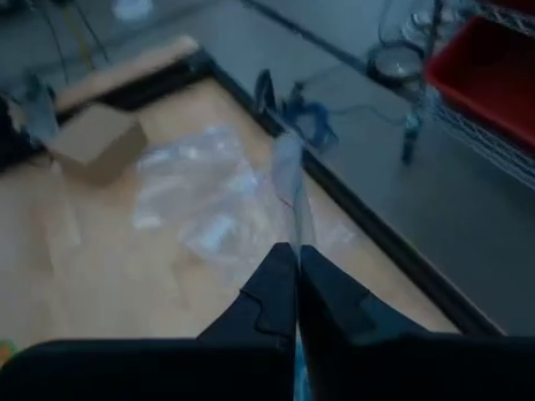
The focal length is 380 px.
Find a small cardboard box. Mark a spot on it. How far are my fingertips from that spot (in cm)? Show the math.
Where the fingertips would meet: pixel (291, 259), depth ≈ 10.9 cm
Small cardboard box: pixel (98, 143), depth ≈ 52.8 cm
Forward = object depth − fingertip depth = 52.8 − 10.9 = 41.9 cm
Right of the fingertips ≈ -23.2 cm
Down from the fingertips ≈ -9.2 cm
Straight-line distance = √(forward² + right² + down²) = √(41.9² + (-23.2)² + (-9.2)²) = 48.8 cm
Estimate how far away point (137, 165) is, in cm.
56.4
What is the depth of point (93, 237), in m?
0.488
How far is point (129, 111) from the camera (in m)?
0.653
